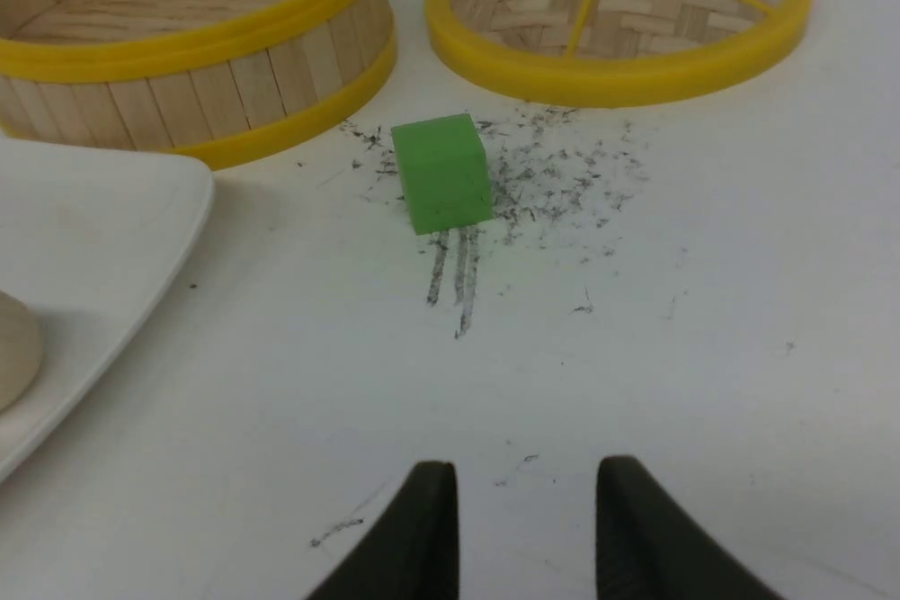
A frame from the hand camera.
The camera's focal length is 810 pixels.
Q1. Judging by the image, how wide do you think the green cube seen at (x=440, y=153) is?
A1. 3.5 cm

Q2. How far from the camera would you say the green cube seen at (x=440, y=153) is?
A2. 33.4 cm

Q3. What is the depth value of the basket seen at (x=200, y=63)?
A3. 36.4 cm

